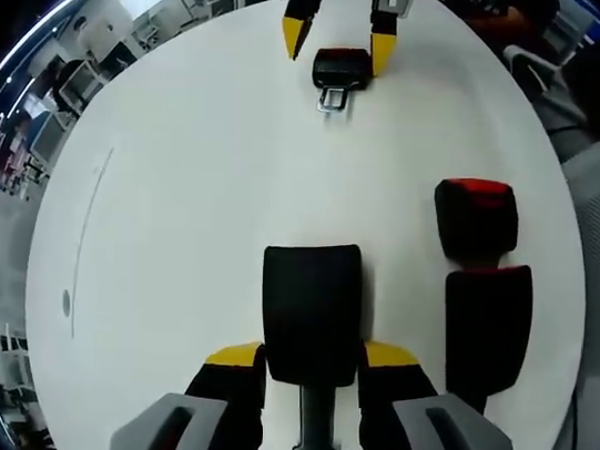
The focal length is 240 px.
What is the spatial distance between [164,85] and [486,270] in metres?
0.424

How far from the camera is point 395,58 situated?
0.608 feet

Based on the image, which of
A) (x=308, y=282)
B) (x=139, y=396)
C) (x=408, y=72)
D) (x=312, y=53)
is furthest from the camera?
(x=312, y=53)

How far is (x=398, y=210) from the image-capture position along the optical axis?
5.42 inches

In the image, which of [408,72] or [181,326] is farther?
[408,72]

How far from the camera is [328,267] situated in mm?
107

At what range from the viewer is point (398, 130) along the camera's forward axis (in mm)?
156

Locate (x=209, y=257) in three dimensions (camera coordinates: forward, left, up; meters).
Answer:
(0.157, 0.064, -0.023)

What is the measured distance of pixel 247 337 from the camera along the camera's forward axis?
133 millimetres

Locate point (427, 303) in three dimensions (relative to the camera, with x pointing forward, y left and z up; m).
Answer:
(0.116, -0.073, -0.045)

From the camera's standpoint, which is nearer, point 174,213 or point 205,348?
point 205,348

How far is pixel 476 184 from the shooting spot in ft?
0.340

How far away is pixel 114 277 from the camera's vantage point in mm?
176

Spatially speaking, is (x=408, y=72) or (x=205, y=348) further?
(x=408, y=72)

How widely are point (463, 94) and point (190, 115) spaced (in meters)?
0.278

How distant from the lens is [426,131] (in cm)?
15.1

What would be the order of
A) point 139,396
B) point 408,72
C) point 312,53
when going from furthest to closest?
point 312,53 → point 408,72 → point 139,396

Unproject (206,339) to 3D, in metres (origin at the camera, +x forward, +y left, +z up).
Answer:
(0.138, 0.064, -0.077)

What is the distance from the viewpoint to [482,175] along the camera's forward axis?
0.428ft

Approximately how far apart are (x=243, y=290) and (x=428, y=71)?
0.256 m

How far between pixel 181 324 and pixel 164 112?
0.817ft

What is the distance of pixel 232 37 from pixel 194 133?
0.225 meters
